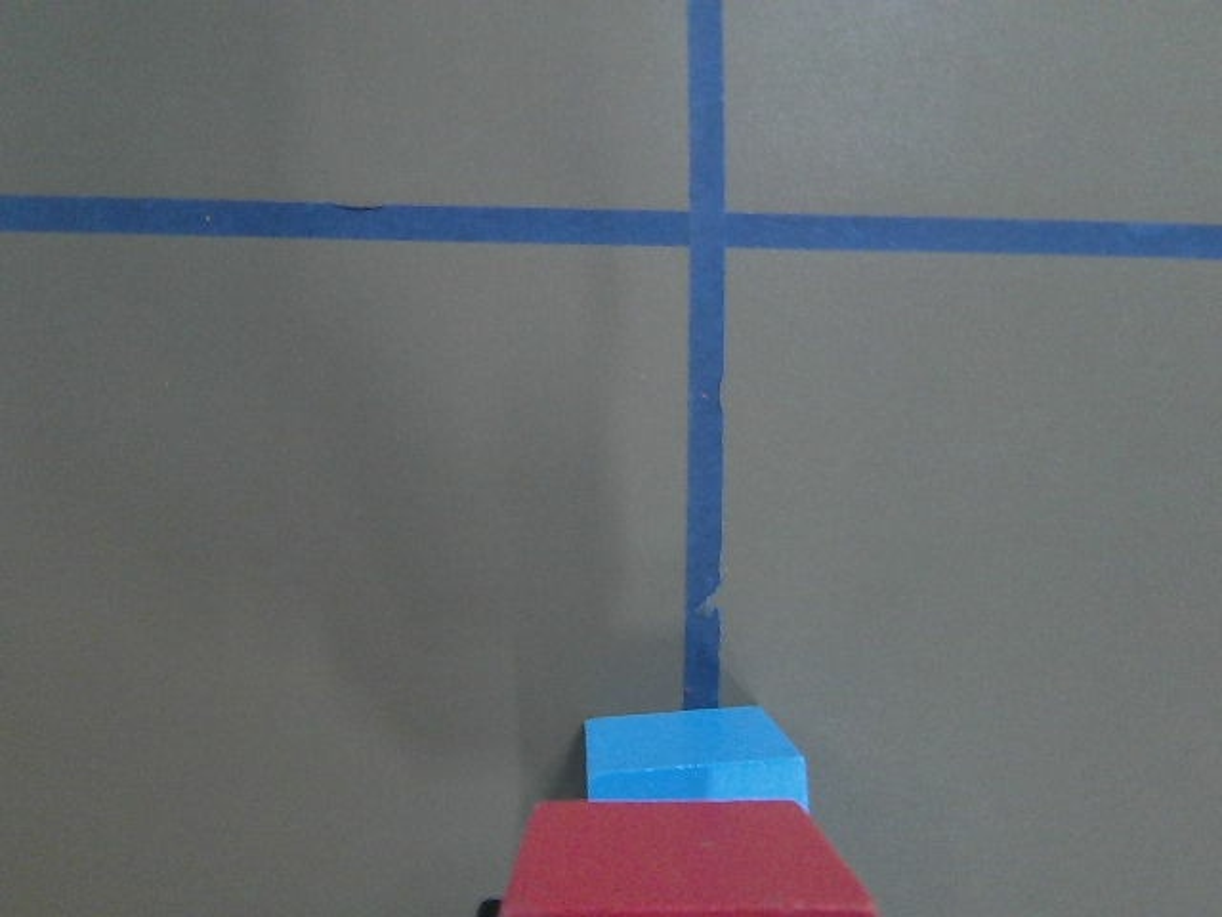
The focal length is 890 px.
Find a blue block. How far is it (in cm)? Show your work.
Pixel: (692, 759)
Edges: (585, 750), (807, 760)
Size in pixels = √((807 - 585)² + (760 - 750)²) = 222 px
Real size ≈ 5.1 cm
Depth = focal length × real size / size in pixels = 890 × 5.1 / 222 = 20.4 cm
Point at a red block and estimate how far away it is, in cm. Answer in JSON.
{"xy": [688, 864], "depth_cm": 13.8}
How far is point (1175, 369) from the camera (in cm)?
25.2
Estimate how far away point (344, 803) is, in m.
0.236
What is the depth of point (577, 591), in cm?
24.1
